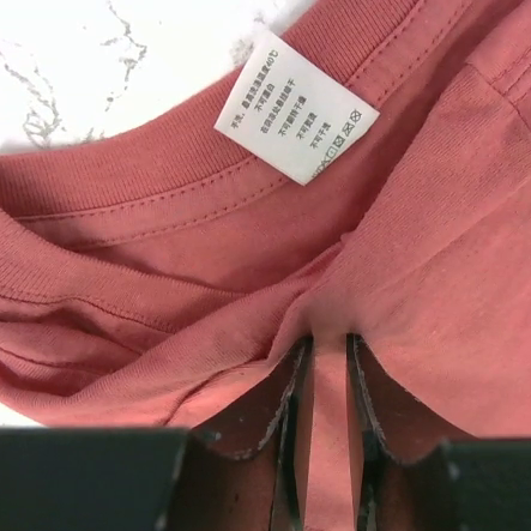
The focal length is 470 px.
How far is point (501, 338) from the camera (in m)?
0.164
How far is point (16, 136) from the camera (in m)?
0.114
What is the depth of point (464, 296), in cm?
15.2
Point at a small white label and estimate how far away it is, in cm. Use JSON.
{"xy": [287, 113], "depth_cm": 11.7}
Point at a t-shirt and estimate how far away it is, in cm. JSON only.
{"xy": [508, 236], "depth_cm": 14.4}
